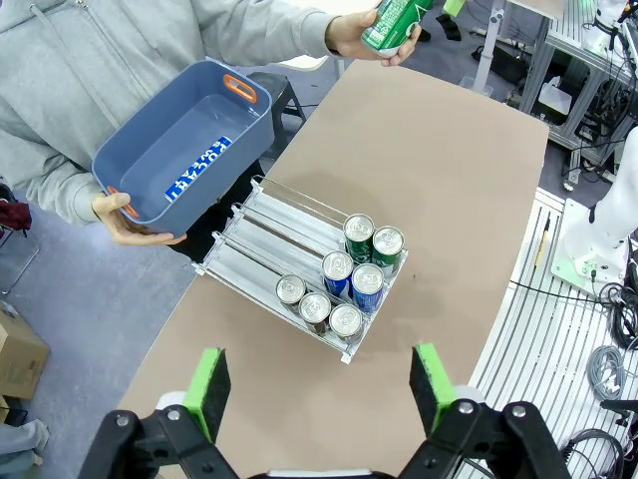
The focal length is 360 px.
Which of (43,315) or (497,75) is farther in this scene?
(497,75)

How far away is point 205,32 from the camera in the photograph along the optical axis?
615 millimetres

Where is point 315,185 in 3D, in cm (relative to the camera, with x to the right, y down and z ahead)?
(-1.1, -13.1, 80.7)

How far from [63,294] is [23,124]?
1.81m

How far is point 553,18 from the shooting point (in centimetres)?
103.0

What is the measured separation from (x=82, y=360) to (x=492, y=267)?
6.572 ft

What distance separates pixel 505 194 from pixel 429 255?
250mm

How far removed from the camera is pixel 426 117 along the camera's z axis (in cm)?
85.7

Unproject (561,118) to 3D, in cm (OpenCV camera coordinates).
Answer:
(137.6, -70.9, 163.6)

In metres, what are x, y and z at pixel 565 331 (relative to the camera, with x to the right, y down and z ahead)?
(0.608, 0.220, 0.725)

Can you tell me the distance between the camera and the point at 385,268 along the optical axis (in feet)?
2.08

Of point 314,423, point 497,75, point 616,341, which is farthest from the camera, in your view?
point 497,75

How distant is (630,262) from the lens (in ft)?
2.38

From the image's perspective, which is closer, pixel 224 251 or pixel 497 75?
pixel 224 251

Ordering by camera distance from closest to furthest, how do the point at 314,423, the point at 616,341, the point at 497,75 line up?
1. the point at 314,423
2. the point at 616,341
3. the point at 497,75

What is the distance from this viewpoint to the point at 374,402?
24.06 inches

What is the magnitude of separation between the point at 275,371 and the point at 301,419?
0.10 meters

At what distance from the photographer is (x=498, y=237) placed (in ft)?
2.33

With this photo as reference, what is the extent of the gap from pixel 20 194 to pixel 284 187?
2.79 m

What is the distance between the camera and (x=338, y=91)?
927 mm

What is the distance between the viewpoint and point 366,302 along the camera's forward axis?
59.8cm

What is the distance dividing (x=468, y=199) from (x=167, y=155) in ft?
2.06
